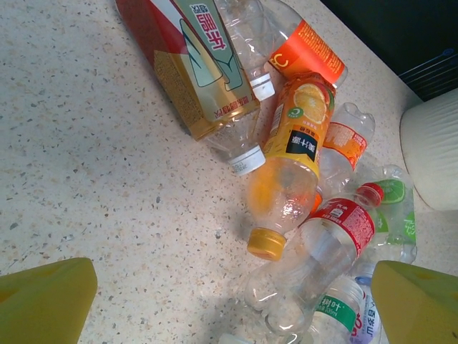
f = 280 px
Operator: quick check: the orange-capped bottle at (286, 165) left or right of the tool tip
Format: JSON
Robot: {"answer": "right"}
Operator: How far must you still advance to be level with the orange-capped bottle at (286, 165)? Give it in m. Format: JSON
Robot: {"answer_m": 0.155}
